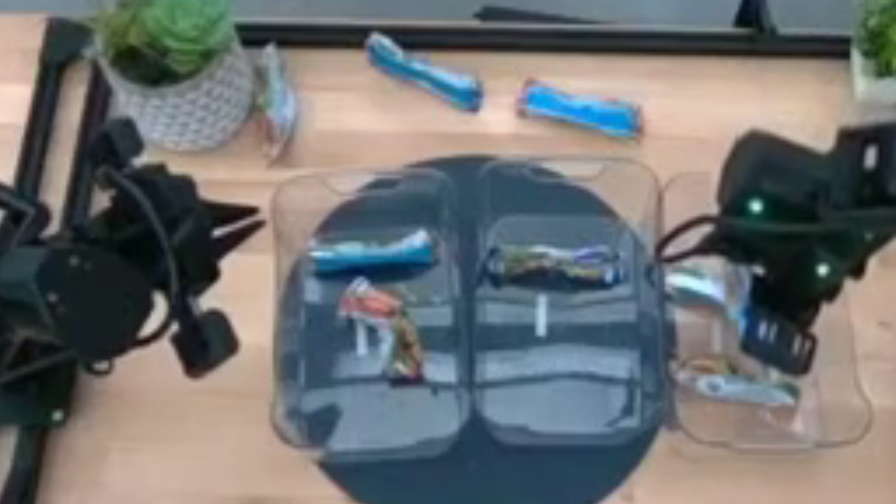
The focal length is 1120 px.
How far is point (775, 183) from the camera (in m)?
0.80
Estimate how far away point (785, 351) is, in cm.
85.4
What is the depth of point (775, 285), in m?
0.90
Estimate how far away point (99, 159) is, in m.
0.76
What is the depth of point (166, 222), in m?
0.69
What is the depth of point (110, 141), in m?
0.75
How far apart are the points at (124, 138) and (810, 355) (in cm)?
52.8
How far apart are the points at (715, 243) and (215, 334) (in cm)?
39.1
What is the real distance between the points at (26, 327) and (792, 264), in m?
0.56
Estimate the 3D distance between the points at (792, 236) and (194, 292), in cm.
44.9
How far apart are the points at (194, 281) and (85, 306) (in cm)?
12.6
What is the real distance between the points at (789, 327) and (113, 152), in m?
0.52
